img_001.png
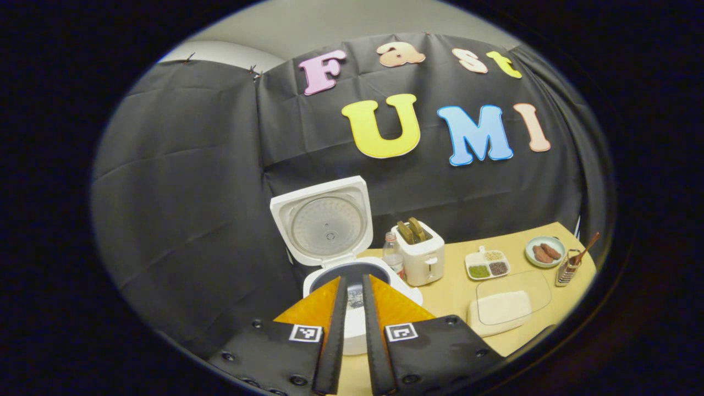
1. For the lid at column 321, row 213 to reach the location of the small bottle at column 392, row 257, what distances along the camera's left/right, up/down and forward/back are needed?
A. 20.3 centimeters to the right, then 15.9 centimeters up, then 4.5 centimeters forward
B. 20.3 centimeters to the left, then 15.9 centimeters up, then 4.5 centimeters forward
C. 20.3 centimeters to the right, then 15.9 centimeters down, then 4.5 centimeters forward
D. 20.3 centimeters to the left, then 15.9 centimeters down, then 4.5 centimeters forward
C
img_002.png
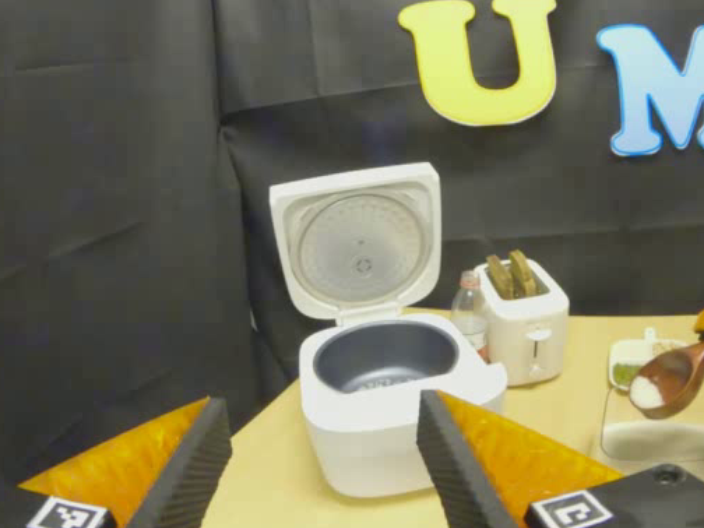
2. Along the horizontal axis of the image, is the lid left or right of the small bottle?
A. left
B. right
A
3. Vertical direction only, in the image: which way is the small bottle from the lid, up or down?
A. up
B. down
B
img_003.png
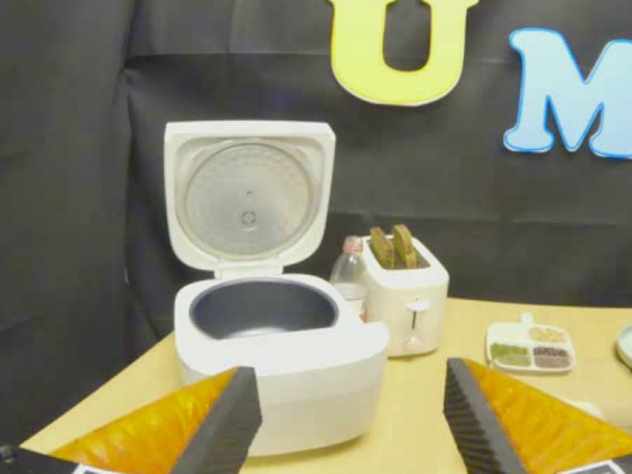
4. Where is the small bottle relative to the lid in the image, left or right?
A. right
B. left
A
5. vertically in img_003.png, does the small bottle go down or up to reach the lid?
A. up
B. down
A
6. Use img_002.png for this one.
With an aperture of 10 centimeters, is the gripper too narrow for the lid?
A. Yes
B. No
A
